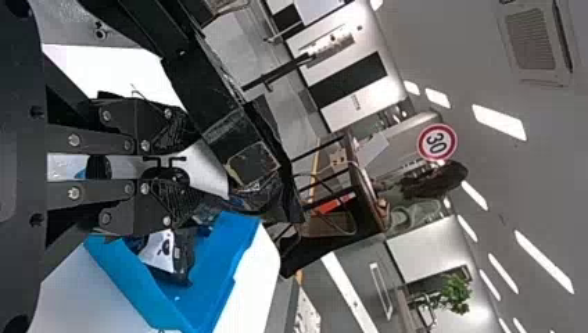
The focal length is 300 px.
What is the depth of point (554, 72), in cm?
244.0
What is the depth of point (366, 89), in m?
6.994
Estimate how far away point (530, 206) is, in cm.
381.3
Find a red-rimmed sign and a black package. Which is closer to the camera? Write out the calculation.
Red-rimmed sign: at (422, 142), depth: about 343.2 cm
Black package: at (167, 253), depth: about 39.6 cm
Depths: 39.6 < 343.2
Answer: black package
